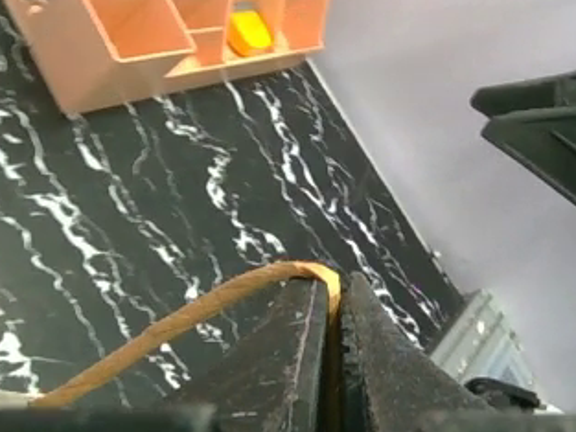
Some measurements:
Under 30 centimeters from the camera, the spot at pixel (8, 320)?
No.

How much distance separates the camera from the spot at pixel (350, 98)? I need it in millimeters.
Around 881 millimeters.

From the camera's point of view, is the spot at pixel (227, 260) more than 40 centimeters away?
Yes.

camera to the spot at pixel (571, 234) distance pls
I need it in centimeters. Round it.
Around 81 centimeters.

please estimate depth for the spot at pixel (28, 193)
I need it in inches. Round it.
Around 22 inches.

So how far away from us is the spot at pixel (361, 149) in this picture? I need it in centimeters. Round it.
Around 86 centimeters.

